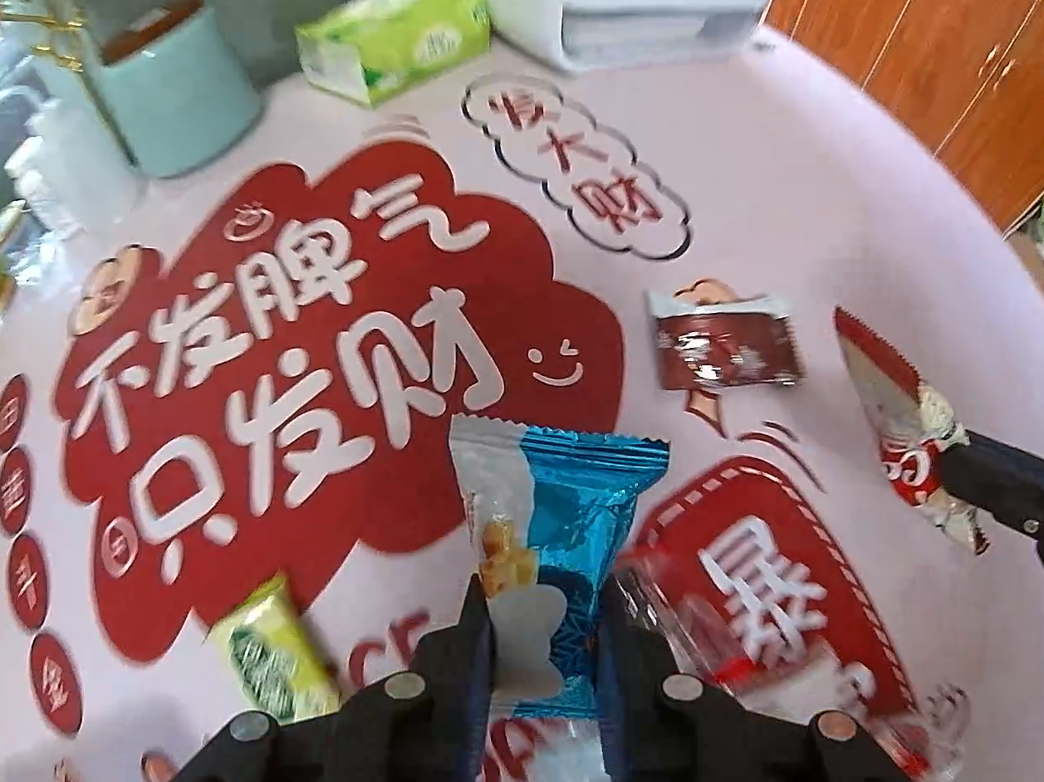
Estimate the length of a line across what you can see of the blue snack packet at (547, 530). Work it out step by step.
Physical size ≈ 6.9 cm
Edges: (524, 715), (561, 429)
Size in the image = √((561 - 524)² + (715 - 429)²) = 288 px
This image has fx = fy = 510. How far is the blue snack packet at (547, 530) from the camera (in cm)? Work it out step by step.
Distance from the camera = focal length × physical size / size in the image = 510 × 6.9 / 288 = 12.2 cm
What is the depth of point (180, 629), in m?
0.19
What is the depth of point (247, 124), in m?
0.29
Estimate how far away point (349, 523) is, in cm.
21.3
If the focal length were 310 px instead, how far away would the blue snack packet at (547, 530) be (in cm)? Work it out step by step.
Distance from the camera = focal length × physical size / size in the image = 310 × 6.9 / 288 = 7.4 cm
